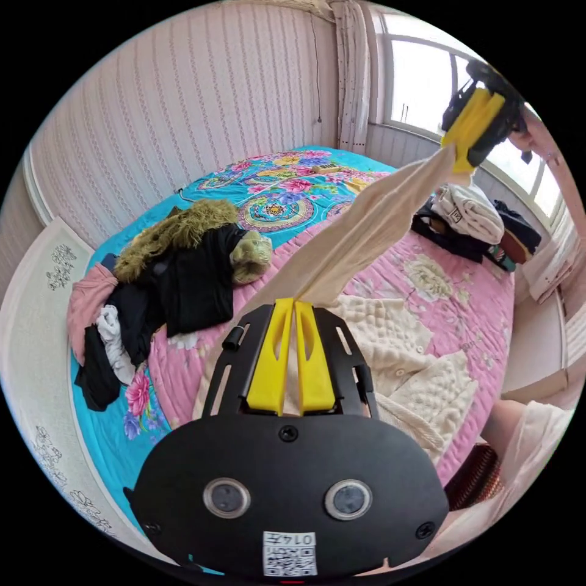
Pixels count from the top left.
what depth is the surface at (298, 155) at
No need to be exact. Answer in a sentence.

The surface at (298, 155) lies at roughly 117 centimetres from the camera.

the depth at the surface at (383, 379)? No need to be exact. Answer in a sentence.

The range from the camera to the surface at (383, 379) is 32 centimetres.

From where the camera is, is the surface at (419, 278) the more distant one compared to the surface at (273, 442)?

yes

Please identify which of the surface at (228, 235) and the surface at (229, 185) is nearest the camera. Answer in a sentence.

In the depth comparison of the surface at (228, 235) and the surface at (229, 185), the closer one is the surface at (228, 235).

The surface at (208, 237) is how far from the camera? No need to be exact. Answer in a sentence.

Seen from the camera, the surface at (208, 237) lies at a depth of 45 centimetres.

